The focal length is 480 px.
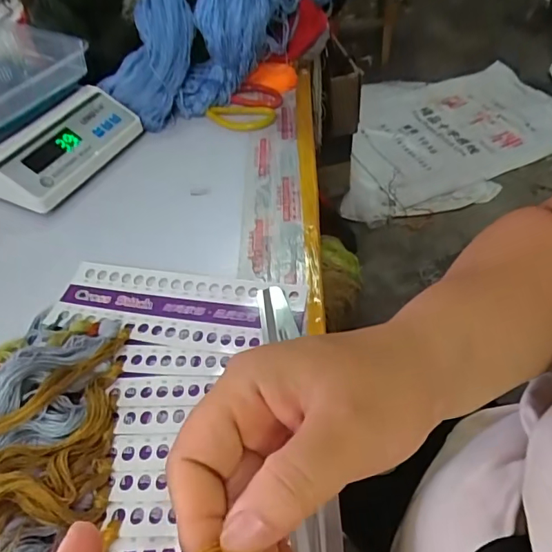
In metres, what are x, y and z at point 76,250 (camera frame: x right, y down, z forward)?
(-0.235, -0.030, 0.562)

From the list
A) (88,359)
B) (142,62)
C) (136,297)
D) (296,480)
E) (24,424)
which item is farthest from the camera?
(142,62)

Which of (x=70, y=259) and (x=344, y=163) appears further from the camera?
(x=344, y=163)

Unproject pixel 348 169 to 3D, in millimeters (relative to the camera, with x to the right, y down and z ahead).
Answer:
(212, -311, 1390)

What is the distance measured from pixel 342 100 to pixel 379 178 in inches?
13.65

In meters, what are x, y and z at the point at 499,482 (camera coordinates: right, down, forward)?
(0.141, 0.130, 0.300)

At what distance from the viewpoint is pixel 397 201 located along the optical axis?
1.403 metres

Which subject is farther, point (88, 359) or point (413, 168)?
point (413, 168)

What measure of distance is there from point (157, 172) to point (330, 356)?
1.551 ft

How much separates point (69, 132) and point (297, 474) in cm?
56.8

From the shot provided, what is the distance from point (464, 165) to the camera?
1.494 metres

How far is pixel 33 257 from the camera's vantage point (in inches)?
21.39

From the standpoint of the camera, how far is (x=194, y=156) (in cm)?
60.2

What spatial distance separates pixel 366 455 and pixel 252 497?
0.131 ft

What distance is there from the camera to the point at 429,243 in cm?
130.2

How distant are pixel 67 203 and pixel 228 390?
461 mm

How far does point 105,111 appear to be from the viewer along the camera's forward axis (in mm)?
625

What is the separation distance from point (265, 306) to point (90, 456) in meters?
0.198

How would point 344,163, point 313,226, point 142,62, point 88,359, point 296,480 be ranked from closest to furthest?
point 296,480 → point 88,359 → point 313,226 → point 142,62 → point 344,163

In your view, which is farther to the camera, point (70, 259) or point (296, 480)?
point (70, 259)

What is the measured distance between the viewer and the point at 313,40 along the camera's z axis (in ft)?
2.401

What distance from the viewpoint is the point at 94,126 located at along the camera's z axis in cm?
61.2

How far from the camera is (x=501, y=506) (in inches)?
11.34
